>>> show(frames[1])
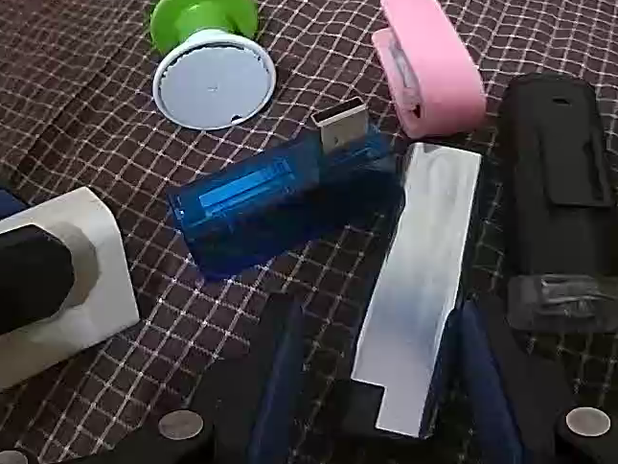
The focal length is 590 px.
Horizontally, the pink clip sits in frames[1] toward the right.
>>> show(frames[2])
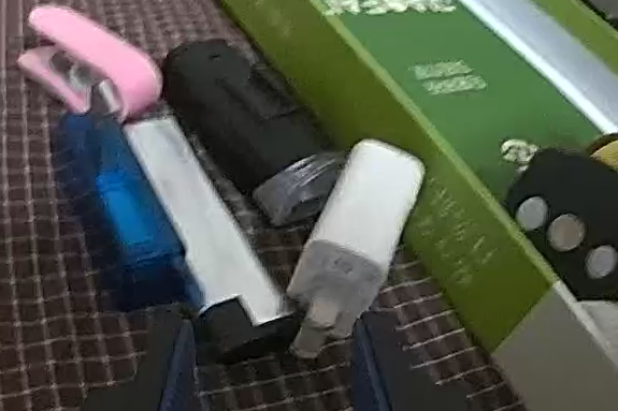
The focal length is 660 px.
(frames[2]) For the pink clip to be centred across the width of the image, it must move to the right.
